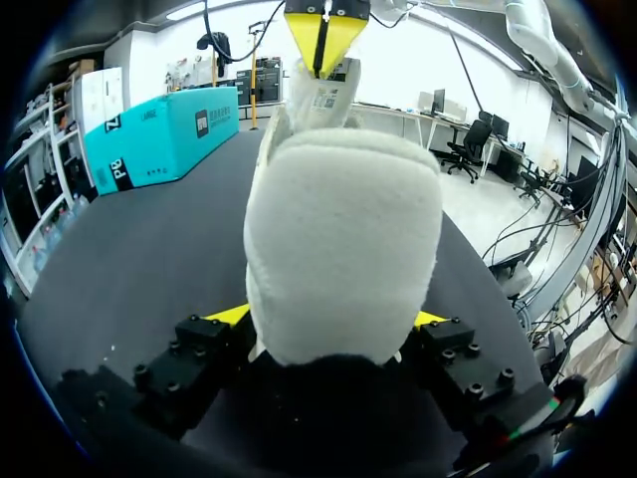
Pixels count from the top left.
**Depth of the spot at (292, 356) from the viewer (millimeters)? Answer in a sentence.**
In camera coordinates, the spot at (292, 356) has a depth of 64 mm.

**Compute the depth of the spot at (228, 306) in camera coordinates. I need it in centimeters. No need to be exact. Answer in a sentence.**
Looking through the camera, the spot at (228, 306) is about 13 cm away.

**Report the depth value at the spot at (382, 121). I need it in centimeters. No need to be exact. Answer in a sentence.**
Measured from the camera, the spot at (382, 121) is 277 cm away.

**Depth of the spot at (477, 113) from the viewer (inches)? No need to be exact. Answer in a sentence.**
In this image, the depth of the spot at (477, 113) is roughly 100 in.

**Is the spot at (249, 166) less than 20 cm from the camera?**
no

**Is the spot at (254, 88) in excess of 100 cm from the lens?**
yes

